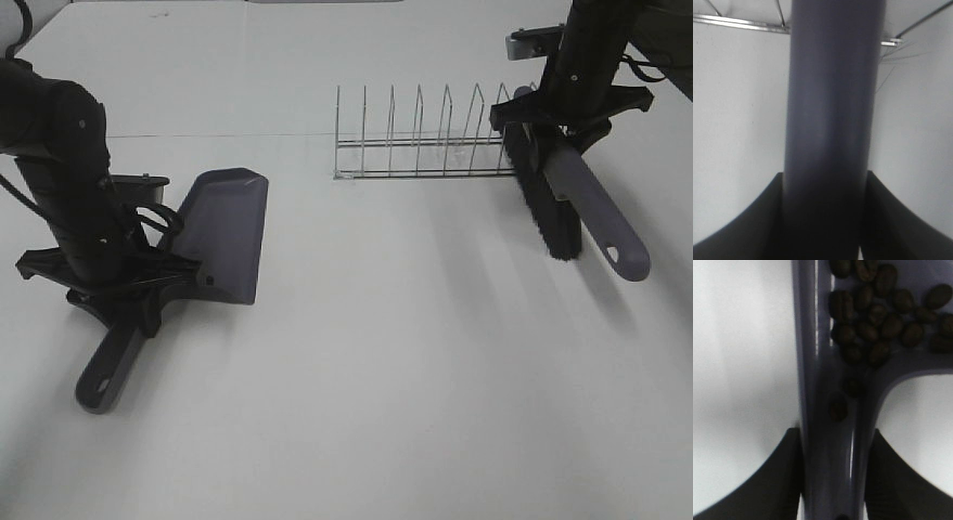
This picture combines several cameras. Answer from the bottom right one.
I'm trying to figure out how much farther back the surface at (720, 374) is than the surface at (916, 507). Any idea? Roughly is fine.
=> That's about 0.06 m.
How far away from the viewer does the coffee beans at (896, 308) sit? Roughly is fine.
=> Roughly 0.11 m.
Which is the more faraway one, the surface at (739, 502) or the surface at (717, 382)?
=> The surface at (717, 382), by depth.
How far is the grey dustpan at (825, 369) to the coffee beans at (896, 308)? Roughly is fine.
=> Looks like 0.04 m.
